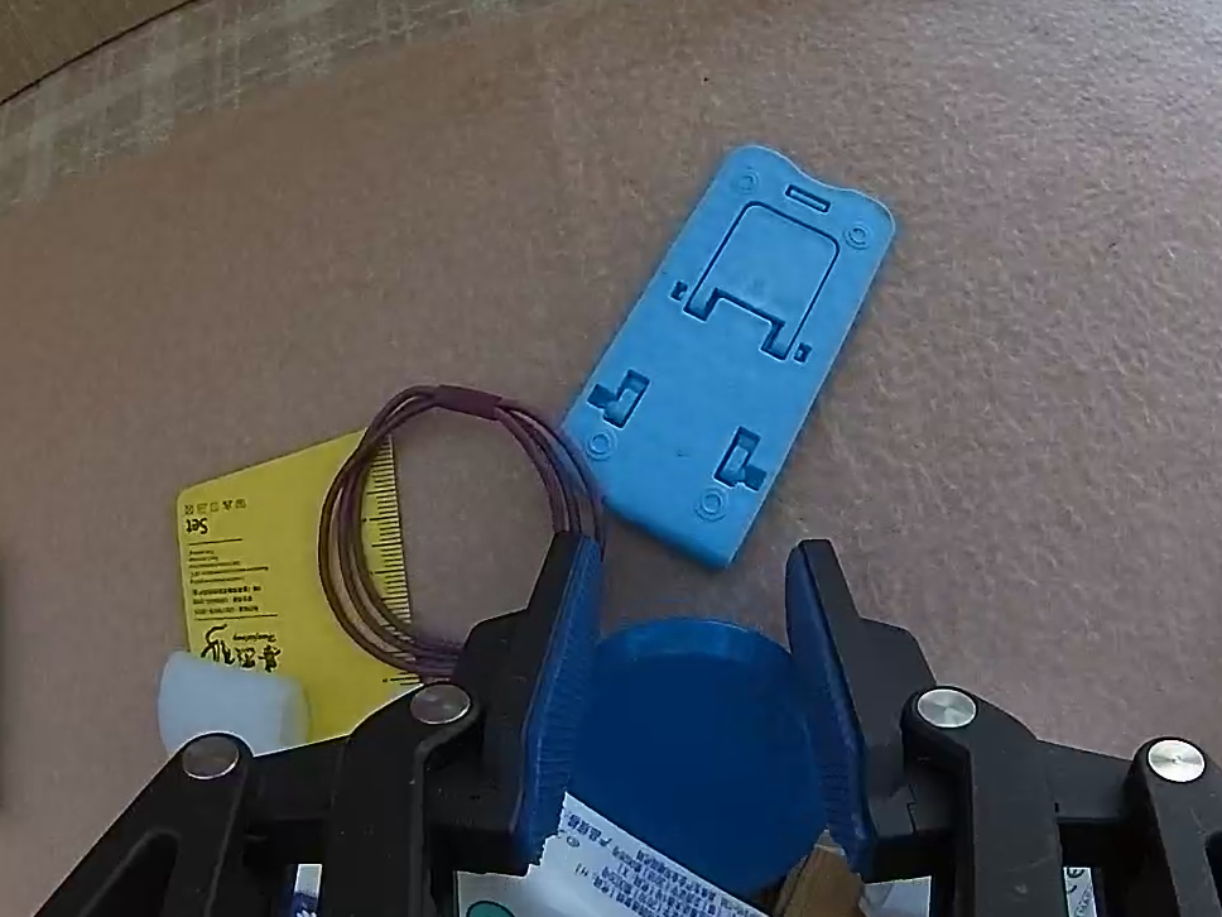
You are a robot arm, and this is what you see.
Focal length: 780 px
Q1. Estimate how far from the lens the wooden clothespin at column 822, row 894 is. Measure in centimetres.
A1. 10.8

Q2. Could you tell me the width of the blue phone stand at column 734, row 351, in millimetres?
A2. 37

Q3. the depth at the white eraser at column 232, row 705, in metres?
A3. 0.109

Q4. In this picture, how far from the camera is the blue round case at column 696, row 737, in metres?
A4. 0.111

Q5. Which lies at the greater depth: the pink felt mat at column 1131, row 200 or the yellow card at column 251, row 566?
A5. pink felt mat

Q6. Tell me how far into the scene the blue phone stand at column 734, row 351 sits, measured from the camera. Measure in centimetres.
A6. 13.8

